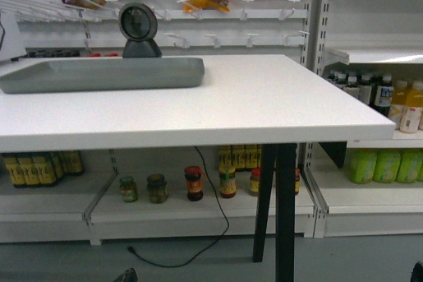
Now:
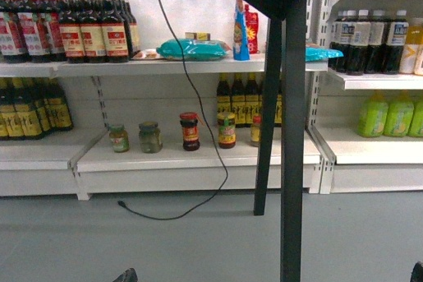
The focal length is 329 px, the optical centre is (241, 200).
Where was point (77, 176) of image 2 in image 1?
[90, 225]
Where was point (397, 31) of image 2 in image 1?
[383, 94]
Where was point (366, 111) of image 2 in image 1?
[357, 160]
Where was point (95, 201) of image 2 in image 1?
[107, 246]
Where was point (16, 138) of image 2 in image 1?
[32, 186]
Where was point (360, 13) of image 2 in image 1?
[350, 79]
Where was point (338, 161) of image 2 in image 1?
[330, 211]
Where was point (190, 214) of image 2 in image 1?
[194, 261]
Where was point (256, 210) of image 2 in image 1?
[255, 257]
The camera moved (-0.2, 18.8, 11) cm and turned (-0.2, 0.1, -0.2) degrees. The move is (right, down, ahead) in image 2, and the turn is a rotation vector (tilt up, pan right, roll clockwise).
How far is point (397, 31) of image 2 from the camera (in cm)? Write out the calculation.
Match in image 1: (383, 94)
Lens distortion: small
Corrected for the turn = (383, 94) rotated by (0.2, -0.1, 0.2) degrees = (383, 93)
Disparity in y = 93 - 31 = 62 px
Pixels from centre = 93 - 200 = -107 px
Depth = (focal length * move down - pixels from centre * move ahead) / disparity = (329 * 18.8 - (-107) * 11) / 62 = (6185.2 - (-1177)) / 62 = 7362.2 / 62 = 118.7 cm
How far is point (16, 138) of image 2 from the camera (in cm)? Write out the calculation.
Match in image 1: (32, 186)
Lens distortion: small
Corrected for the turn = (32, 186) rotated by (0.2, -0.1, 0.2) degrees = (31, 184)
Disparity in y = 184 - 138 = 46 px
Pixels from centre = 184 - 200 = -16 px
Depth = (focal length * move down - pixels from centre * move ahead) / disparity = (329 * 18.8 - (-16) * 11) / 46 = (6185.2 - (-176)) / 46 = 6361.2 / 46 = 138.3 cm
